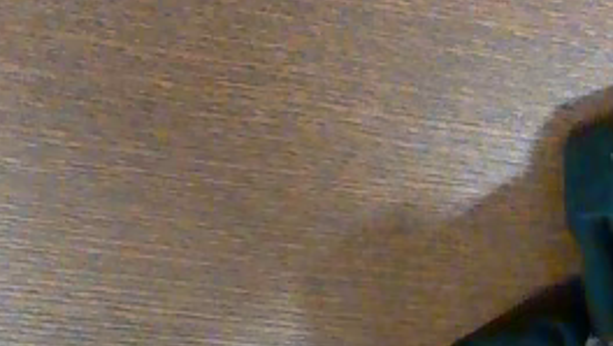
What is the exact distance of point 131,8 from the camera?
7.85 inches

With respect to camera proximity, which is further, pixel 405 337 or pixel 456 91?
pixel 405 337

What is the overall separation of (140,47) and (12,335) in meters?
0.097

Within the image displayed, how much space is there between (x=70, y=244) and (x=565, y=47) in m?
0.153

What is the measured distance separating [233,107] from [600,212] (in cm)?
10.7

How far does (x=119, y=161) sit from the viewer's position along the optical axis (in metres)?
0.212

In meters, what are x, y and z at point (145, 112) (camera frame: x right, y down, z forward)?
(-0.046, -0.017, 0.209)

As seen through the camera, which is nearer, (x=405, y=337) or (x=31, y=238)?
(x=31, y=238)

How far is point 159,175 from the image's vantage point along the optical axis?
0.215 metres

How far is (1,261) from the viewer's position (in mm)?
217

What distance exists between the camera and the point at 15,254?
217mm

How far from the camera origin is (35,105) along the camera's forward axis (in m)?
0.204

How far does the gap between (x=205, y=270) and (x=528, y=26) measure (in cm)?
11.6

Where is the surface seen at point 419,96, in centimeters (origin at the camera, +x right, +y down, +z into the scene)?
(3.1, -2.2, 21.9)

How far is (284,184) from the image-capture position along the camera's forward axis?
0.221 metres

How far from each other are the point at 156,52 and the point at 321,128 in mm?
52

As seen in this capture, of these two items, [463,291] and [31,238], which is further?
[463,291]

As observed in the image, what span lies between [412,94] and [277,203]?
0.050m

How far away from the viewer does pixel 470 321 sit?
0.244 metres

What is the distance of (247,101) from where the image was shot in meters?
0.212

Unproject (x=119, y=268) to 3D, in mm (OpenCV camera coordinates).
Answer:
(-56, 28, 223)
